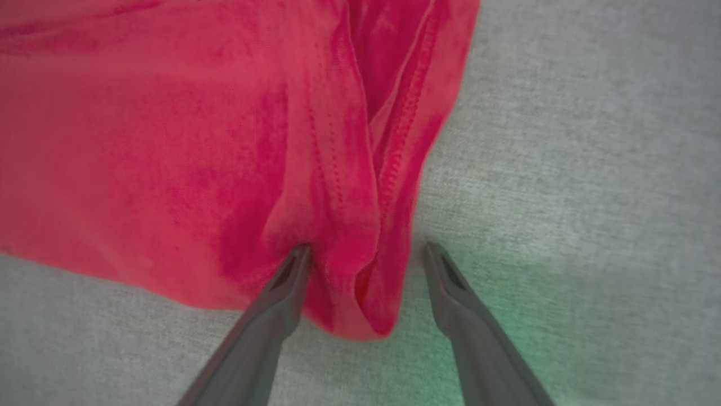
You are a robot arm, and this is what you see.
Query: Let me know the depth of point [414, 211].
Options: 0.052 m | 0.094 m
Result: 0.094 m
Query: How far back from the lens is point [574, 267]?
Options: 0.088 m | 0.010 m | 0.021 m | 0.043 m
Result: 0.088 m
Query: Find the real distance, not the image one, between point [421, 239] and point [545, 278].
Options: 0.020 m | 0.060 m | 0.029 m | 0.041 m
Result: 0.041 m
Query: How far is point [68, 82] from where the picture was taken?
Options: 0.066 m | 0.105 m
Result: 0.105 m
Query: Can you tell how far point [421, 239] is from the camera?
Options: 0.094 m | 0.201 m
Result: 0.094 m
